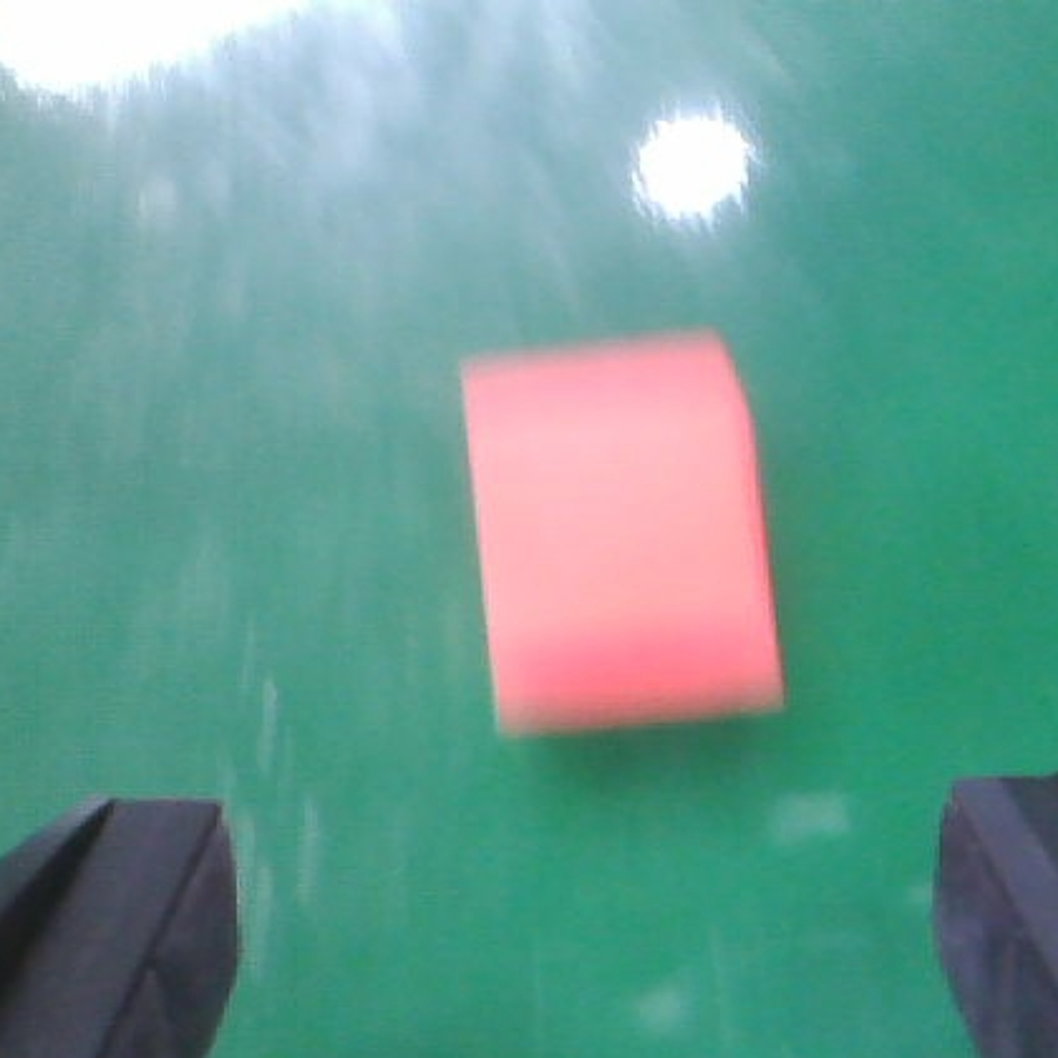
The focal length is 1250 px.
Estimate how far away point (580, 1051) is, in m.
0.177
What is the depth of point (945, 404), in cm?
18.2
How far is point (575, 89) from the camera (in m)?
0.187
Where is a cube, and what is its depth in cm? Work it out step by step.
Location: (620, 530)
Edge pixels: (479, 550), (764, 517)
Size in the image = sqrt((764 - 479)^2 + (550 - 517)^2) = 287 px
Actual size ≈ 3.5 cm
Depth = focal length * actual size / size in the image = 1250 * 3.5 / 287 = 15.2 cm
